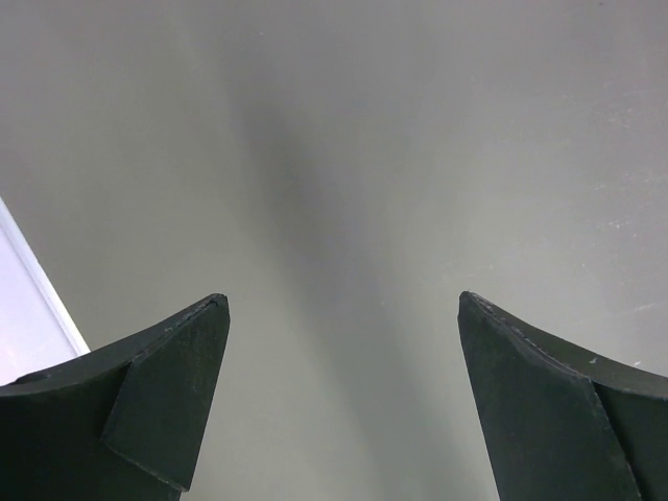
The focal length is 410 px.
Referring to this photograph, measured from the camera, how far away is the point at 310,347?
0.312 m

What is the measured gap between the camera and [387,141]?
259 millimetres

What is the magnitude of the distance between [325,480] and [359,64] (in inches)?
12.97

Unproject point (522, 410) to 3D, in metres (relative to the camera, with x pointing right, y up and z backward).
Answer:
(0.043, -0.038, -0.095)

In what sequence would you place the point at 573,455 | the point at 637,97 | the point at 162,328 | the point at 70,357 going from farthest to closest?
the point at 70,357
the point at 637,97
the point at 162,328
the point at 573,455

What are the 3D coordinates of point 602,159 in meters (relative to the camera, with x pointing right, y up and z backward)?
(0.160, 0.056, -0.245)

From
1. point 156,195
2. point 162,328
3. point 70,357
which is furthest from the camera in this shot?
point 70,357

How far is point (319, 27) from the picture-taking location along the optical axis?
24.4 cm

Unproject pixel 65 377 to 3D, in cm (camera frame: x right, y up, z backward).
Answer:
(-5.0, -2.3, -7.3)

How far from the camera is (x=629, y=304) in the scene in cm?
26.8

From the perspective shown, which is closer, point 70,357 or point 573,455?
point 573,455

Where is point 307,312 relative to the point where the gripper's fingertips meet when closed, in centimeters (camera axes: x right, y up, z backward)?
(-2.5, -2.6, -15.4)

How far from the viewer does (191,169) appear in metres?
0.282

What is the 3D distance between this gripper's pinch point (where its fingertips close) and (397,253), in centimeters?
13.7

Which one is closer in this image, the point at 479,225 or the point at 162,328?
the point at 162,328

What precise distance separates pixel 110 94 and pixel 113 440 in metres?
0.268

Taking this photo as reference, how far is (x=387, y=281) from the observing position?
0.941 feet

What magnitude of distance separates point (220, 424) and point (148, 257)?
15.5 cm

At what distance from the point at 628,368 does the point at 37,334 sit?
0.458 metres

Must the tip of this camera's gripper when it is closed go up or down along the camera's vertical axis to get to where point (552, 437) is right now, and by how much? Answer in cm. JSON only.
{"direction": "down", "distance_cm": 1.8}

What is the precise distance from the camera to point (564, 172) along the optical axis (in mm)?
250

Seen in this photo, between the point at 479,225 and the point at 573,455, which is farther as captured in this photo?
the point at 479,225

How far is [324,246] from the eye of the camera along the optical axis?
0.286 meters

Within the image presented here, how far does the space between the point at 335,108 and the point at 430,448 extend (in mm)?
268

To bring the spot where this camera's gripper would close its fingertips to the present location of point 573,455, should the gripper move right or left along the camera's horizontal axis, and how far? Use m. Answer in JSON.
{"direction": "right", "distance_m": 0.042}

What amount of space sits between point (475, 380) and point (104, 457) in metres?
0.103

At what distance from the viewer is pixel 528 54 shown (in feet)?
0.766
